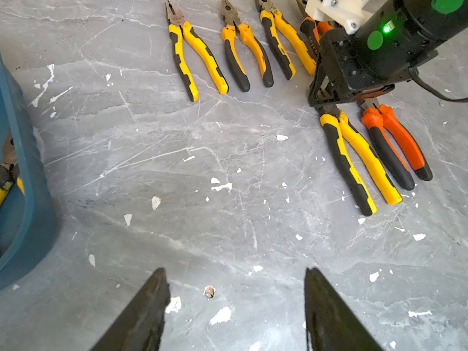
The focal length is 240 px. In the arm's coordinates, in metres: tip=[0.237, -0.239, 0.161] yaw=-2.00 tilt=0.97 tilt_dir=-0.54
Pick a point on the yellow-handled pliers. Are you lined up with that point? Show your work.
Yellow-handled pliers: at (343, 159)
Where the gripper would land if it went straight down: (207, 281)
Gap right in the picture ≈ 0.158 m
Gap up in the picture ≈ 0.122 m
Picture right, in the arm's axes = (cos(yaw), sin(yaw)) = (cos(-2.00), sin(-2.00)) = (-0.416, -0.909)
Picture up, in the arm's axes = (-sin(yaw), cos(yaw)) = (0.909, -0.416)
Move = gap right × picture right + gap up × picture up = 0.158 × (-0.416, -0.909) + 0.122 × (0.909, -0.416) = (0.045, -0.194) m
Target = tip + move = (0.237, -0.239) + (0.045, -0.194) = (0.282, -0.433) m
Distance to move = √(0.045² + (-0.194)²) = 0.199 m
Lined up (within 0.02 m)? 0.199 ≥ 0.02, so no
